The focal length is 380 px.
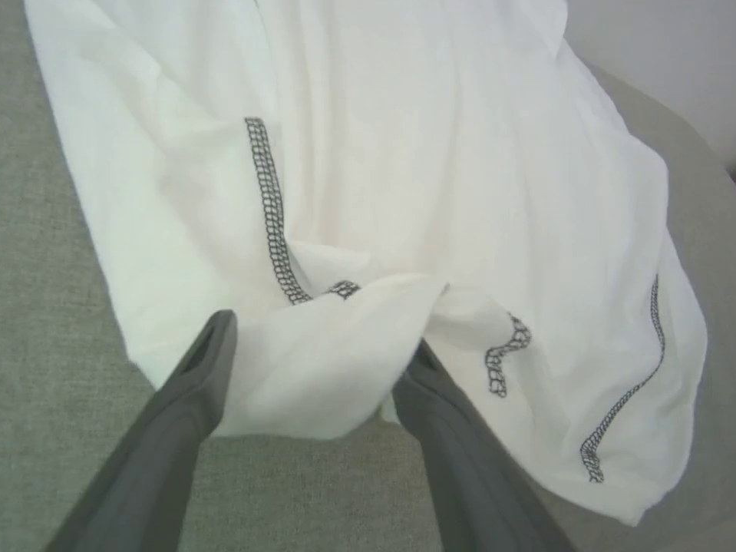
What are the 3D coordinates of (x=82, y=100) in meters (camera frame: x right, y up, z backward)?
(-0.101, 0.063, -0.120)

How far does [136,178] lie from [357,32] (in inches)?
5.99

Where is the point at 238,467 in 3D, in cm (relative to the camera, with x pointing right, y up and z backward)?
(-4.4, -6.5, -12.5)

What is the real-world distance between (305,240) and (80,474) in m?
0.103

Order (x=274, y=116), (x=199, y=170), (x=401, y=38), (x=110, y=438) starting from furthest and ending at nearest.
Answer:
(x=401, y=38), (x=274, y=116), (x=199, y=170), (x=110, y=438)

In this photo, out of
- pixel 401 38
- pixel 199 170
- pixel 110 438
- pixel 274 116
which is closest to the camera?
pixel 110 438

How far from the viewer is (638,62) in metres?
0.671

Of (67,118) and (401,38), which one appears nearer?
(67,118)

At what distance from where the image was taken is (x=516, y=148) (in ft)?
0.783

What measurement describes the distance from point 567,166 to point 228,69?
212mm

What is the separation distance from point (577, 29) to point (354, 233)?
25.55 inches

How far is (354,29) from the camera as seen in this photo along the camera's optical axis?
20.5 cm

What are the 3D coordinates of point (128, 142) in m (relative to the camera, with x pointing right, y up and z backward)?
(-0.083, 0.047, -0.121)

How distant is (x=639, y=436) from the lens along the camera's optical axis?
0.213 metres

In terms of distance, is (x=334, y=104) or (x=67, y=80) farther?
(x=334, y=104)

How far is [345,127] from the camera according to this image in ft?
0.582

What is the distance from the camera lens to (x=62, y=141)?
0.119m

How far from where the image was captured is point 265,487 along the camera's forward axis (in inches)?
5.05

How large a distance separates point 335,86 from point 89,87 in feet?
0.350

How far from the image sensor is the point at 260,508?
0.126 meters

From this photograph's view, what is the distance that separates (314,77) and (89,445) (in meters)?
0.171

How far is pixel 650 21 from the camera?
23.74 inches
